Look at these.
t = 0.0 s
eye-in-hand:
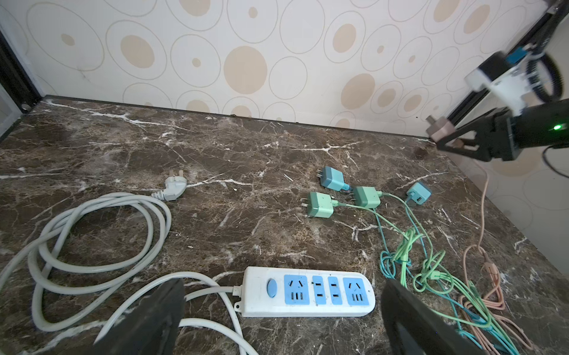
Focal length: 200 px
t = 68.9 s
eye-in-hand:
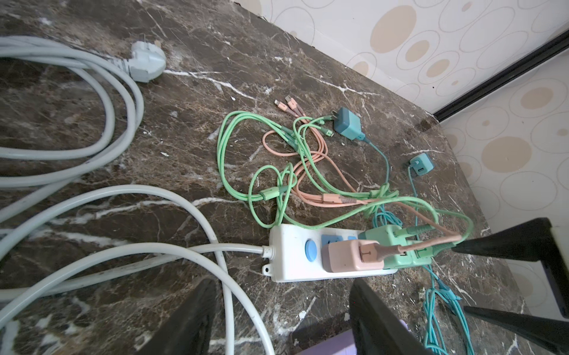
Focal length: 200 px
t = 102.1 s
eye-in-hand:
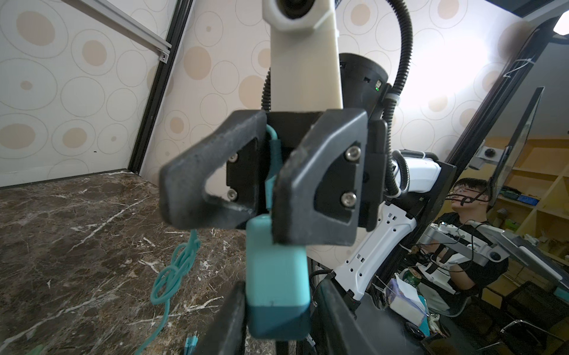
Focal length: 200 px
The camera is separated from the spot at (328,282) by 88 millimetres.
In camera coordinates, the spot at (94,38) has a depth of 494 millimetres.
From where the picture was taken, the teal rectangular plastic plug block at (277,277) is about 80 millimetres away.
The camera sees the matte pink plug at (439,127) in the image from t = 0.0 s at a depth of 375 millimetres.
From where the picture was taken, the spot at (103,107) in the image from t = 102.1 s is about 590 millimetres away.
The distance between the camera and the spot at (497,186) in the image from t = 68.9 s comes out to 615 millimetres.
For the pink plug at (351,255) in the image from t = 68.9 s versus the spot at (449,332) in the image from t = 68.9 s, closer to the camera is the pink plug at (351,255) in the image from t = 68.9 s.
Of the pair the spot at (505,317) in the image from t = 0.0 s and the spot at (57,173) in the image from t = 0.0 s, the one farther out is the spot at (505,317) in the image from t = 0.0 s.
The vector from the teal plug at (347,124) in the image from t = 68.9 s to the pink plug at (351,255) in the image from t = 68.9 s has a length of 237 millimetres.
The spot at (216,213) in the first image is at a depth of 337 millimetres.
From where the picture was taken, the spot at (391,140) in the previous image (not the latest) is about 470 millimetres away.
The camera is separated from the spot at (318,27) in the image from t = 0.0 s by 453 millimetres.
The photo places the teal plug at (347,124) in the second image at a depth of 352 millimetres.
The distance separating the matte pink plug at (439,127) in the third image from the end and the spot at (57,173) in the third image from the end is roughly 655 millimetres.
